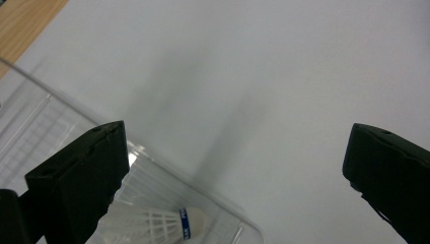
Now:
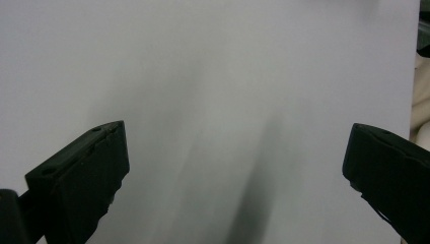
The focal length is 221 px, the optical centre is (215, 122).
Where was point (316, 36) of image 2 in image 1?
out of view
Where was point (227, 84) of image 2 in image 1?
[364, 101]
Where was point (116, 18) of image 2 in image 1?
[289, 43]
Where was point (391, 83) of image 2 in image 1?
out of view
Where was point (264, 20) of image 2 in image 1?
[394, 56]
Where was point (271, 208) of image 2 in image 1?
hidden
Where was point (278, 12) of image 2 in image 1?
[406, 50]
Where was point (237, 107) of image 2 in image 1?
[369, 118]
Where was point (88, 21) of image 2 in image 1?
[272, 44]
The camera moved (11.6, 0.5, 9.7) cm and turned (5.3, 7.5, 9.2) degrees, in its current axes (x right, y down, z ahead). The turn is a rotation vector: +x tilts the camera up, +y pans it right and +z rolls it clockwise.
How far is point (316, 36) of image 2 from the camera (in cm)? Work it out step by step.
In image 1: out of view, so can't triangulate
Depth by eye ≈ 18.3 cm
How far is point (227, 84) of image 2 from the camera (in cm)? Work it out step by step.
In image 1: (364, 101)
Lens distortion: small
With the camera's turn undone = (364, 101) rotated by (-5.3, -7.5, -9.2) degrees = (321, 103)
Parallax in x = 321 - 227 = 94 px
Pixels from centre = 321 - 215 = 106 px
Depth = (focal length · move right - pixels from centre · move ahead) / parallax = (221 · 11.6 - 106 · 9.7) / 94 = (2563.6 - 1028.2) / 94 = 1535.4 / 94 = 16.3 cm
